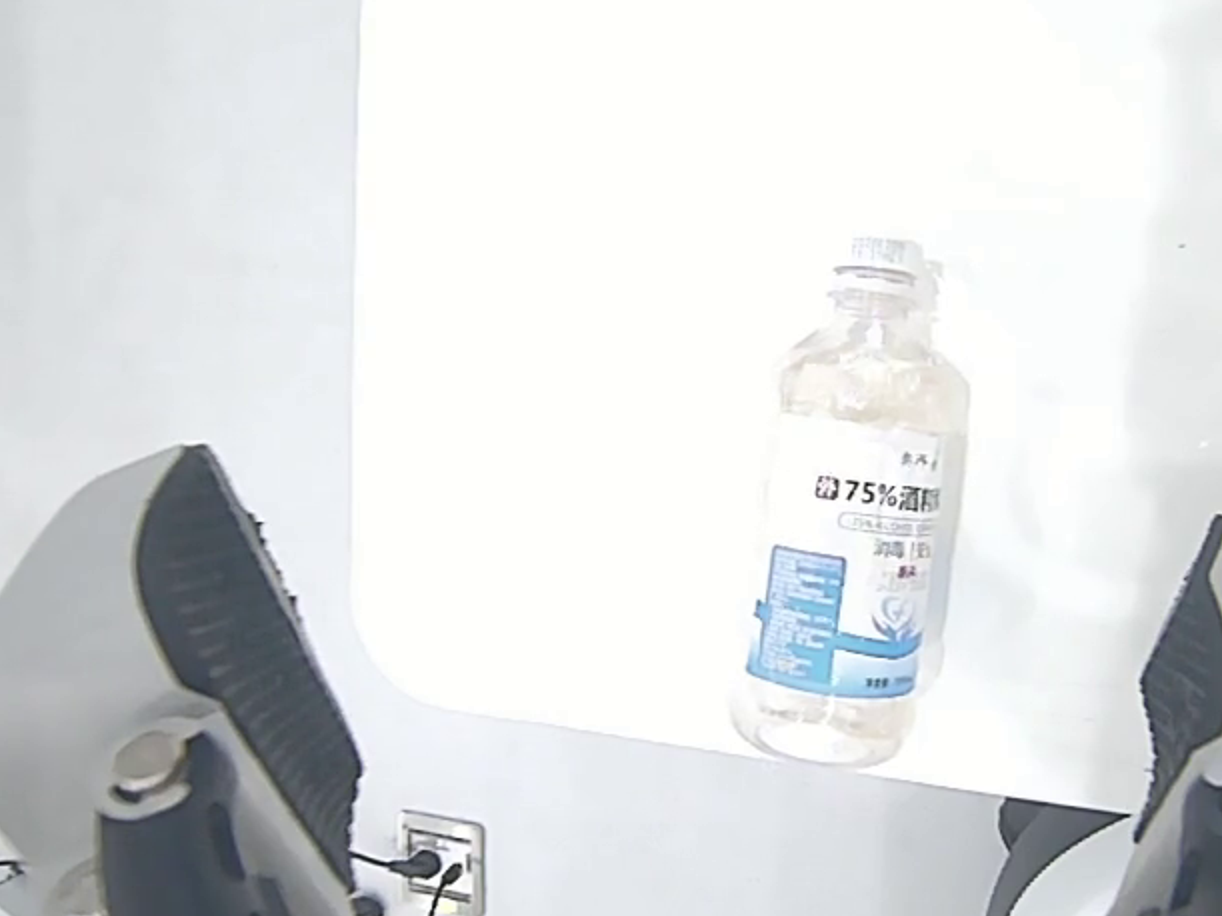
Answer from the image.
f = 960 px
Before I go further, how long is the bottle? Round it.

about 18 cm

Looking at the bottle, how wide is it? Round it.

about 7 cm

